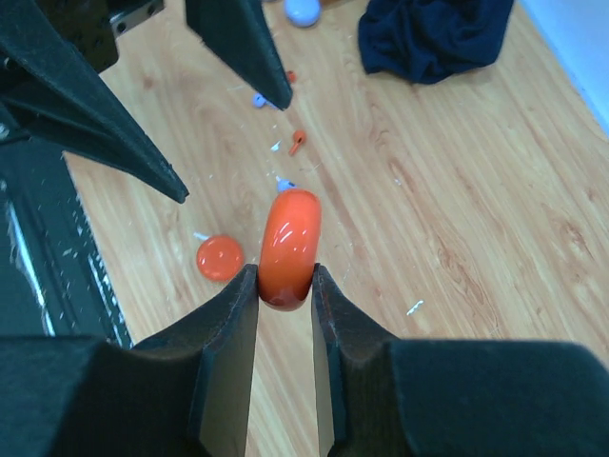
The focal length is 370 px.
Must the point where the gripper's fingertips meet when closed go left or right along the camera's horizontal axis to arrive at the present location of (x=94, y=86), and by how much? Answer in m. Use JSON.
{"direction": "left", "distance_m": 0.069}

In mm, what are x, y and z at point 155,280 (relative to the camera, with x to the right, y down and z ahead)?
(-155, 57, 390)

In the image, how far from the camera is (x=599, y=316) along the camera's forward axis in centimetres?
47.0

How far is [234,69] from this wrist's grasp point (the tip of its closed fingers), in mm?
121

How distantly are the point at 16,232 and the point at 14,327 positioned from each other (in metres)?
0.096

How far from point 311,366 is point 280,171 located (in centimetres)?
22.4

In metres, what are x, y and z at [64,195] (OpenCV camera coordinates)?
(-0.257, -0.033, 0.396)

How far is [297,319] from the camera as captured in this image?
1.329 ft

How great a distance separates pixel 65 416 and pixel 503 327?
50.1 centimetres

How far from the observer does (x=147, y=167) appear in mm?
155

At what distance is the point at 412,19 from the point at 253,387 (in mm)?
484

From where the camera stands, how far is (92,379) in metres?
0.035

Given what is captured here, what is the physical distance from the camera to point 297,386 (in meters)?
0.387

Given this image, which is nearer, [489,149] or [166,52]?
[166,52]

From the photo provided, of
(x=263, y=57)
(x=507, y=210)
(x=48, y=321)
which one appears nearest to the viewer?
(x=263, y=57)

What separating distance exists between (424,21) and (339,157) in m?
0.200

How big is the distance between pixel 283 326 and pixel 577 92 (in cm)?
56.9

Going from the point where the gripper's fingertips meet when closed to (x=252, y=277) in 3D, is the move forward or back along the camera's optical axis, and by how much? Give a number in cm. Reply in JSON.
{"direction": "back", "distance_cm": 2.1}

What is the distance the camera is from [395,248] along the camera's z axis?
0.447 m

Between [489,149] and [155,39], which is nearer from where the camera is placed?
[155,39]

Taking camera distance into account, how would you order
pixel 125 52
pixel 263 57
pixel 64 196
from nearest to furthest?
pixel 263 57 < pixel 64 196 < pixel 125 52

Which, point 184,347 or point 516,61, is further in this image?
point 516,61

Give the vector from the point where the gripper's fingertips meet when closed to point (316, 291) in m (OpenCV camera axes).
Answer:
(0.011, 0.001, -0.035)

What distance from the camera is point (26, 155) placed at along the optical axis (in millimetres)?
400

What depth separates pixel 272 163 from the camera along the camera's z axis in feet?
1.471

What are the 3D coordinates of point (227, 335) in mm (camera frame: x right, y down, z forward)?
(-16, 24, 82)

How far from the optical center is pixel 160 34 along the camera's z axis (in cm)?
46.9
